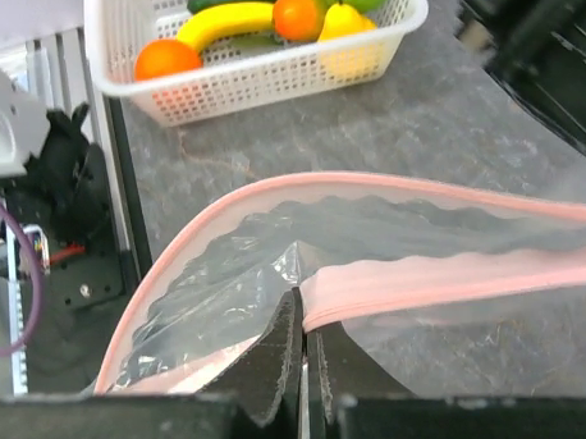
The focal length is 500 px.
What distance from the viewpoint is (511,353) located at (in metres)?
0.435

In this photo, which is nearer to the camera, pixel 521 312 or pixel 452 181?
pixel 521 312

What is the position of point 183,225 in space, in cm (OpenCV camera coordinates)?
(-11.5, 0.7, 53.6)

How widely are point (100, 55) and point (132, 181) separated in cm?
13.5

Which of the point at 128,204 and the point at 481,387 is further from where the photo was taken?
the point at 128,204

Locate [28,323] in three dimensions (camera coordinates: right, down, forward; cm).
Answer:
(-25.3, 10.0, 48.4)

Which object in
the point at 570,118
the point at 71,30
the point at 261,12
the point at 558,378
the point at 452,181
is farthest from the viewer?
the point at 71,30

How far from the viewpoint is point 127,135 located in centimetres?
60.4

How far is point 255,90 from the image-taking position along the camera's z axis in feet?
1.824

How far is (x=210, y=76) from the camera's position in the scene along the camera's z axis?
1.612ft

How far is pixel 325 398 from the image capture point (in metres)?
0.074

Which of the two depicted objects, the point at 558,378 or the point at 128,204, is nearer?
the point at 558,378

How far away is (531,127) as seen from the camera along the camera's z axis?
1.799 feet

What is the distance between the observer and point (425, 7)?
0.504m

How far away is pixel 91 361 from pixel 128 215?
158mm

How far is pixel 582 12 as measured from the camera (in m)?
0.152

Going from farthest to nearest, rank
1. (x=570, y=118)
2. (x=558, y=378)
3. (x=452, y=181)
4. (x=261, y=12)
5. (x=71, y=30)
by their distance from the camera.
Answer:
(x=71, y=30) > (x=261, y=12) > (x=452, y=181) > (x=558, y=378) > (x=570, y=118)

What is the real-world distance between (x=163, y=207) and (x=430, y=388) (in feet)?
1.080

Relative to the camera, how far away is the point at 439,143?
551mm

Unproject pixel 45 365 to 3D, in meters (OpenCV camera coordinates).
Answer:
(-0.234, 0.138, 0.476)

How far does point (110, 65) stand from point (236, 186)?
7.05 inches

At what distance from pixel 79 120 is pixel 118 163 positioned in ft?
0.261

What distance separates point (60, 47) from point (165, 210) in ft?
1.033
